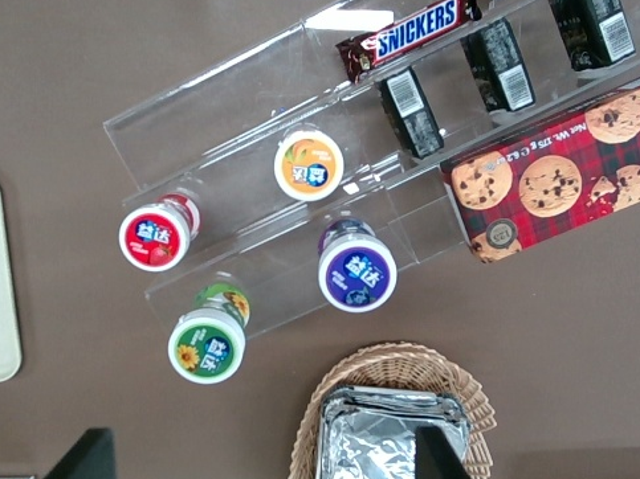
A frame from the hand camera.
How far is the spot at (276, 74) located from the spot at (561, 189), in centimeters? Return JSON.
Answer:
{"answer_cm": 29.6}
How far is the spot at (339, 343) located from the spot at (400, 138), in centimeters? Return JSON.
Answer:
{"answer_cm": 27.5}
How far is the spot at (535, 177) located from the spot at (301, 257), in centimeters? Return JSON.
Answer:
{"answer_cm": 25.8}
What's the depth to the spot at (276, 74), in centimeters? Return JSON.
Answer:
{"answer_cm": 54.5}
